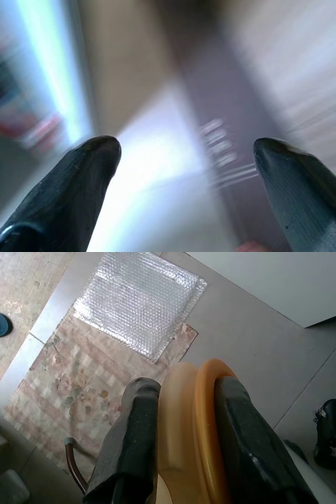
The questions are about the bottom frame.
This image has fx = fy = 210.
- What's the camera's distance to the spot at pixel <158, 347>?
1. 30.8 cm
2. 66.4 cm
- 2
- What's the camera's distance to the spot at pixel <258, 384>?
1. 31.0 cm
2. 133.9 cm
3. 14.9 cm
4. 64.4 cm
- 4
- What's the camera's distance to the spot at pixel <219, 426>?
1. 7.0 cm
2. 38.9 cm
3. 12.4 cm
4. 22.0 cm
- 1
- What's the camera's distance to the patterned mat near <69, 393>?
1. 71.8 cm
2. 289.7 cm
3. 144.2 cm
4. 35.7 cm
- 1
